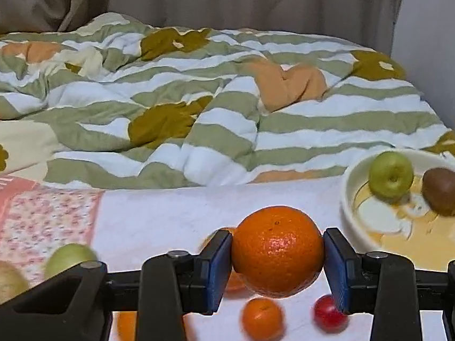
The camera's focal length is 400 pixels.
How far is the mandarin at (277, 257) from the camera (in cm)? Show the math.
Actual size ≈ 3.4 cm
Endpoints: (277, 206), (277, 297)
Size in pixels = 297 - 206 = 91 px
Distance from the camera = focal length · actual size / size in pixels = 400 · 3.4 / 91 = 14.9 cm
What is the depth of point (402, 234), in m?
0.41
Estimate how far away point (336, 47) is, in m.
1.29
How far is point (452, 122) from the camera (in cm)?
116.7
